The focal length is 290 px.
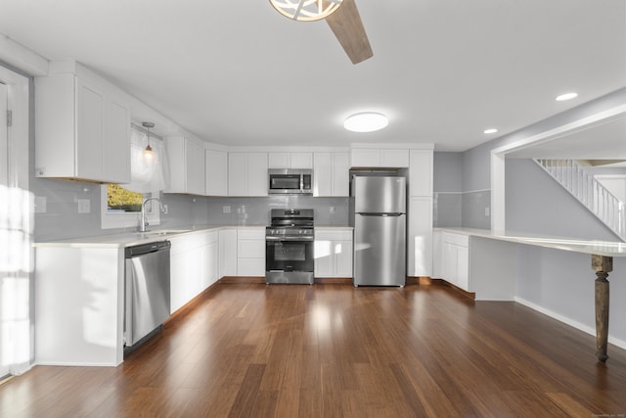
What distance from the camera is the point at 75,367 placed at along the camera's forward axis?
7.09 feet

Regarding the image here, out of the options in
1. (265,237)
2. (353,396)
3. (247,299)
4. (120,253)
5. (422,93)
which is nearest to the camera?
(353,396)

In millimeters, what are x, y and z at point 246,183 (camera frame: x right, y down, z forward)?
(-1125, -433, 4977)

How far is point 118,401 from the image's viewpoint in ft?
5.83

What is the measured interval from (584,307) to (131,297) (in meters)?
4.30

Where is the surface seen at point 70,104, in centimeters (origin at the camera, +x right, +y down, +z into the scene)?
(-182, -79, 220)

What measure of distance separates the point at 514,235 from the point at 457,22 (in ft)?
8.46

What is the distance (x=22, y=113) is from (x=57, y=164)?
420mm

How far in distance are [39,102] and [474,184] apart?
17.7 feet

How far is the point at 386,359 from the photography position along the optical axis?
2.27 m

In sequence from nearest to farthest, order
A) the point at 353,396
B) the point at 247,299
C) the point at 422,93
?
the point at 353,396 < the point at 422,93 < the point at 247,299

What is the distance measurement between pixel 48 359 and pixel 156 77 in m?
2.33

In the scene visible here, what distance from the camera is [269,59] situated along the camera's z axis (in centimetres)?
211

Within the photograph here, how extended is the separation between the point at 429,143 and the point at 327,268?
2.57m

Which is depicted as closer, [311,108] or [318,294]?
[311,108]

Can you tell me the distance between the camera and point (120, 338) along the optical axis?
223cm

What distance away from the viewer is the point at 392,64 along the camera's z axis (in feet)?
7.13

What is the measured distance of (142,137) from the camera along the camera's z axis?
11.9 ft

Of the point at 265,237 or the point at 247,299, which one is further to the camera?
the point at 265,237

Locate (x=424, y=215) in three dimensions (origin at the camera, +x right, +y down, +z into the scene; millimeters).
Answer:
(1800, 111, 4734)

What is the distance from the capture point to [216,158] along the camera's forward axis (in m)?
4.86

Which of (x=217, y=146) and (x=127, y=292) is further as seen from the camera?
(x=217, y=146)

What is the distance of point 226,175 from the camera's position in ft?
16.2
